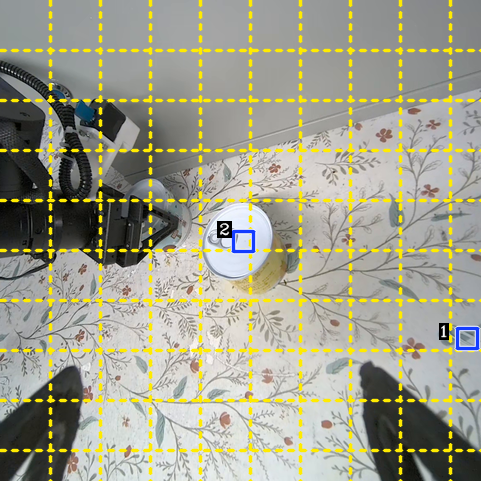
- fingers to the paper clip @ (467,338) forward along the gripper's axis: 98 millimeters.
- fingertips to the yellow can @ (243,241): 187 millimeters.
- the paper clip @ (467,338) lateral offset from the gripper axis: Right: 195 millimeters.
